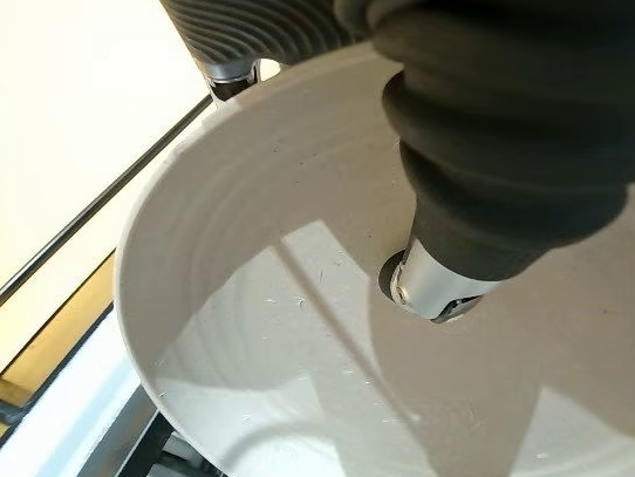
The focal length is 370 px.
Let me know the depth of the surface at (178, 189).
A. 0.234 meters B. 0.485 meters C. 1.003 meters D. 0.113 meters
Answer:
D.
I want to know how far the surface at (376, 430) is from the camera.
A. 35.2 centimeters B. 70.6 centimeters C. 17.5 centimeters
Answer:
C.
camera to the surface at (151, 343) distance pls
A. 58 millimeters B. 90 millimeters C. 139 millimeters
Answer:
C.
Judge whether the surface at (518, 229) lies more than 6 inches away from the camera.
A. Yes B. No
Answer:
B.
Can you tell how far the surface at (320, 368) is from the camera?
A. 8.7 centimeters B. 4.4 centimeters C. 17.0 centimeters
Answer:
C.
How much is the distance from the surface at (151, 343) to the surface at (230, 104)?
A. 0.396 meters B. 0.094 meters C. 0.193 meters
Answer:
B.
